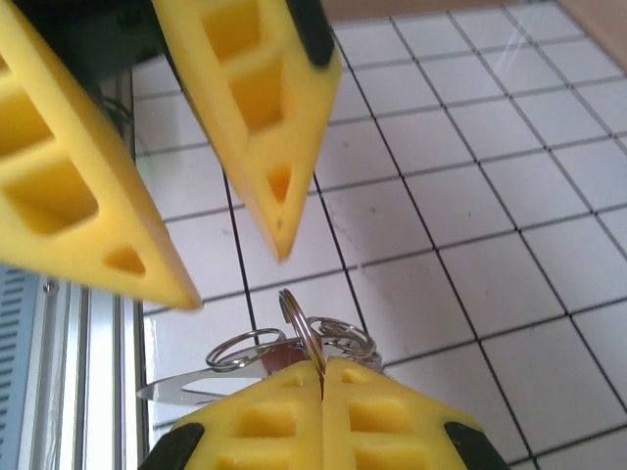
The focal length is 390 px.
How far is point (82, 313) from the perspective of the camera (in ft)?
1.172

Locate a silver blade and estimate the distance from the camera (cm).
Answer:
(186, 390), 32.7 cm

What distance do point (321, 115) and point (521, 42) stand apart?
26.81 inches

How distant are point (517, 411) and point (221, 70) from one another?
37.3cm

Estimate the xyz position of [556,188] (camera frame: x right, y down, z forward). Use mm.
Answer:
(290, -60, 456)

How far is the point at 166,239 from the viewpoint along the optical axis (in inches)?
3.03

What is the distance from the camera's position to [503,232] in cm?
42.1

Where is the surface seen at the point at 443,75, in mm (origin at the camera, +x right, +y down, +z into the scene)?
(186, -233, 550)

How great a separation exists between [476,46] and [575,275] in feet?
1.259

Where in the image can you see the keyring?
(303,323)

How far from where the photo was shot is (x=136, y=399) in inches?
12.73

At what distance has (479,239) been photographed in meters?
0.416

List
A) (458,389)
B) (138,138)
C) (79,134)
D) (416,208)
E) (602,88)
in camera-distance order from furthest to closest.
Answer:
(602,88) → (138,138) → (416,208) → (458,389) → (79,134)

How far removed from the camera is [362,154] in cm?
46.9

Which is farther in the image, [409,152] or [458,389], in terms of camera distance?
[409,152]

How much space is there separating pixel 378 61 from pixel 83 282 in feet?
1.899

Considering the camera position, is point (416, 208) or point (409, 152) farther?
point (409, 152)

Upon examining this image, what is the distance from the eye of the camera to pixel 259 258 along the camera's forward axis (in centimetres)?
39.3

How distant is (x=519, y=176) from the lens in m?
0.462
